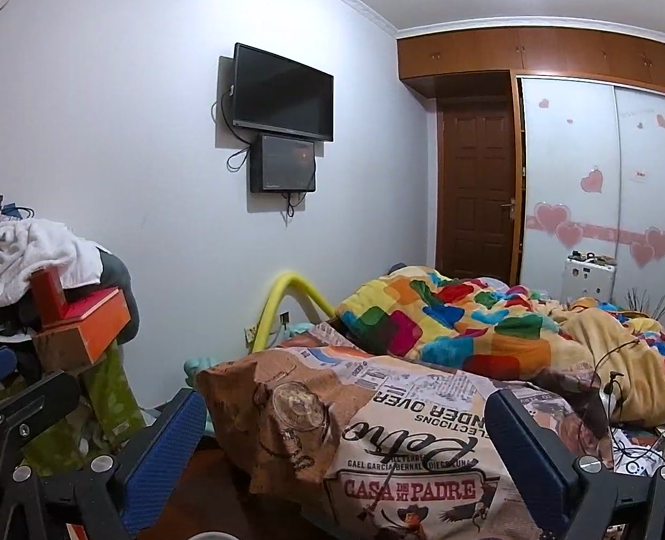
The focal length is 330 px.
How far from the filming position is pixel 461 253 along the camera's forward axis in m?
3.157

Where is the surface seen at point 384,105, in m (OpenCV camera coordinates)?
(0.398, -1.314, 2.395)

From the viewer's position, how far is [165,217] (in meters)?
1.218

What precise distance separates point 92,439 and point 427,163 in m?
3.355

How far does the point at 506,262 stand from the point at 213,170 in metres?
2.670

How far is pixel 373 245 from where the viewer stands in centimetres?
248.8

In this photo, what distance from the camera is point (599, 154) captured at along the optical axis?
5.621 ft

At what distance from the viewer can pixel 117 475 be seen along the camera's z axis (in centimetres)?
6.8

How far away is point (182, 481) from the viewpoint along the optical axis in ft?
3.003

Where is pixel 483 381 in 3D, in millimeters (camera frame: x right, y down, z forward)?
(377, 274, 733)

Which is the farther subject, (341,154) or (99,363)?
(341,154)

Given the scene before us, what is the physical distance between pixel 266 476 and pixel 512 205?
118.15 inches

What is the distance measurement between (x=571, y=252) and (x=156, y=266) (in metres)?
2.577

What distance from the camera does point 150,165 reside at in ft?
3.700

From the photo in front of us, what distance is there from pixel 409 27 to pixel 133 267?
2816 millimetres

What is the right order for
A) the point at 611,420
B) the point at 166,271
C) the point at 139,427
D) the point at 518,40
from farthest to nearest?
the point at 518,40
the point at 166,271
the point at 139,427
the point at 611,420

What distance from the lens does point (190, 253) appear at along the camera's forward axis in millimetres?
1333

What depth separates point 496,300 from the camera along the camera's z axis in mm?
1226

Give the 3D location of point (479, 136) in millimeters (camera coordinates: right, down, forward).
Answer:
(1398, -1320, 2809)

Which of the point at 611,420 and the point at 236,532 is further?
the point at 236,532

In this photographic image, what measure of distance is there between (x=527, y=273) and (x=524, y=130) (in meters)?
1.100

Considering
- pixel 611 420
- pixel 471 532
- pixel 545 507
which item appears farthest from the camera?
pixel 611 420

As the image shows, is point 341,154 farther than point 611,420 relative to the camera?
Yes
